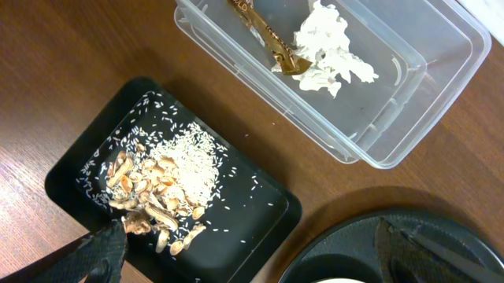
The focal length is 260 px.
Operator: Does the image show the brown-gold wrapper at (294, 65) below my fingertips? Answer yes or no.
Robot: No.
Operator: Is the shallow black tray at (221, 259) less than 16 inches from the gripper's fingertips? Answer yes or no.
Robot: Yes.
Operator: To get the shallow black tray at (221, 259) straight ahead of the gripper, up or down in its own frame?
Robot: Down.
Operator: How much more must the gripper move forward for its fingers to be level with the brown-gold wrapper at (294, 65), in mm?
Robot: Approx. 251 millimeters.
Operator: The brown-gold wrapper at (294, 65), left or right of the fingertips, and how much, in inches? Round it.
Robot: 2 inches to the right.
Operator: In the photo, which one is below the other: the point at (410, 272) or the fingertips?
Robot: The point at (410, 272).
